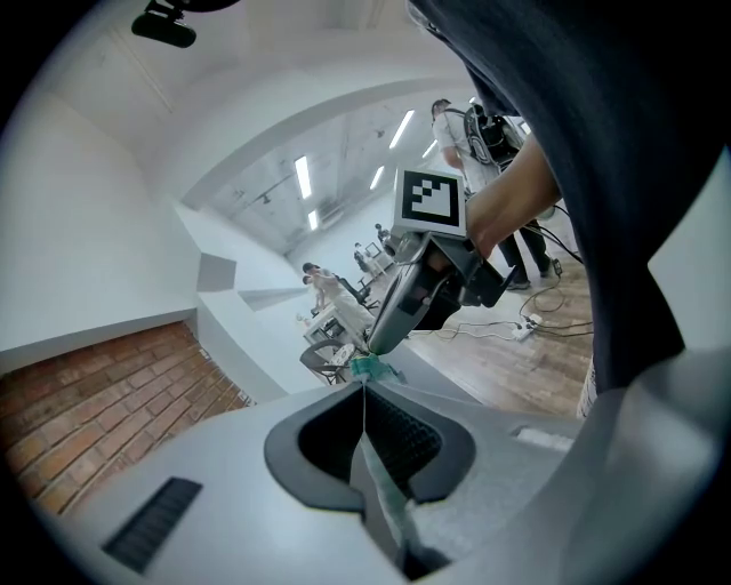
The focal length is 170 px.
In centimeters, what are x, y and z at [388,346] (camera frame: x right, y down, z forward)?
(2.5, 5.5, 17.2)

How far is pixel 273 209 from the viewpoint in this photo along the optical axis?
3.116 metres

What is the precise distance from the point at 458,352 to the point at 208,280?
183.2cm

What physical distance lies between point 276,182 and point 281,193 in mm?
359

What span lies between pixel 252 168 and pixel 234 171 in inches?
59.23

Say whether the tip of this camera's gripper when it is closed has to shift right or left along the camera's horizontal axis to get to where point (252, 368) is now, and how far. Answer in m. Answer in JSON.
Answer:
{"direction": "left", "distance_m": 0.603}

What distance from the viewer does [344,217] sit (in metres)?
4.568

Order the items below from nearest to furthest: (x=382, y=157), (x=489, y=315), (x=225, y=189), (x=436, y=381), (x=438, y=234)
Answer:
(x=438, y=234) → (x=436, y=381) → (x=489, y=315) → (x=225, y=189) → (x=382, y=157)

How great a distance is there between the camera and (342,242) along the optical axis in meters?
4.583

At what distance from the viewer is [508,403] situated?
26.48 inches

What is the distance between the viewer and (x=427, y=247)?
0.146 meters

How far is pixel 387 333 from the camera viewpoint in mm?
165

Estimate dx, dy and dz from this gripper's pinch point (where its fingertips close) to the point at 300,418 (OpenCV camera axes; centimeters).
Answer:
(-3.4, -0.2, -5.1)

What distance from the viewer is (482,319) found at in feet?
4.439

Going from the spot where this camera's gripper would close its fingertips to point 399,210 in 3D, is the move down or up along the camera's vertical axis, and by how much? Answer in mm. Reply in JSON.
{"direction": "up", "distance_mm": 124}

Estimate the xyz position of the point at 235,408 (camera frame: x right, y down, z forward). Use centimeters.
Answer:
(-63.5, 56.7, 64.3)

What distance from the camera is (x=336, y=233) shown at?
14.967 feet

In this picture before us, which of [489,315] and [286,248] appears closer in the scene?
[489,315]

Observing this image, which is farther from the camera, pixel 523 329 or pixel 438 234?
pixel 523 329

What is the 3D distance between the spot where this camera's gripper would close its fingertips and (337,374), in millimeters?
1642

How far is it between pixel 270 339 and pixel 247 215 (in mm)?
2792

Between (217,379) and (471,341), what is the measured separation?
1.737 meters

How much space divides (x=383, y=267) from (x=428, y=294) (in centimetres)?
434.7

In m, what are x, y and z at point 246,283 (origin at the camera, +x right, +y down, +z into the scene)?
(-1.130, -0.094, 1.465)

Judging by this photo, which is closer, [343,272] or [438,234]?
[438,234]

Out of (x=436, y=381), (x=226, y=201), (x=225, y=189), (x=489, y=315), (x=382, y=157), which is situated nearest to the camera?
(x=436, y=381)

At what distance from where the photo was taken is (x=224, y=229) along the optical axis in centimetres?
193.6
